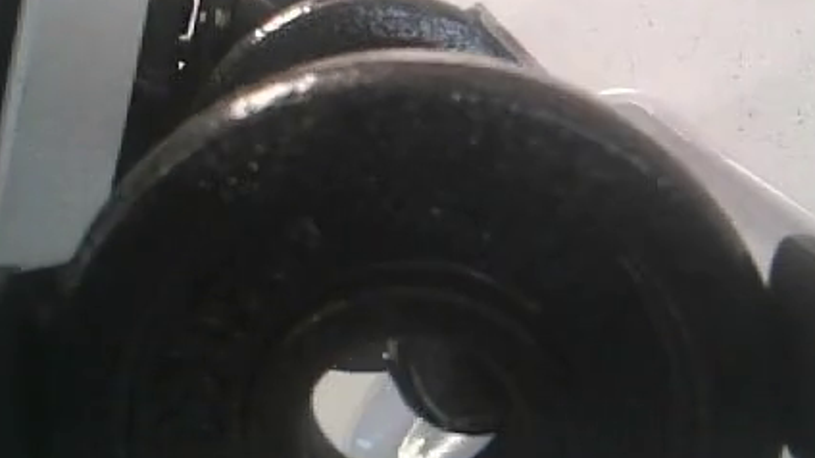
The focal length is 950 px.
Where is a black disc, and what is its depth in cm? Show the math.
Location: (456, 203)
Edges: (52, 336), (771, 336)
Size in the image = 771 - 52 = 719 px
Physical size ≈ 7.7 cm
Distance from the camera = focal length · physical size / size in the image = 950 · 7.7 / 719 = 10.2 cm
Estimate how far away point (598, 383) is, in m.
0.101
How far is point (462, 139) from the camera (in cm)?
9.8
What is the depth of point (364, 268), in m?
0.100
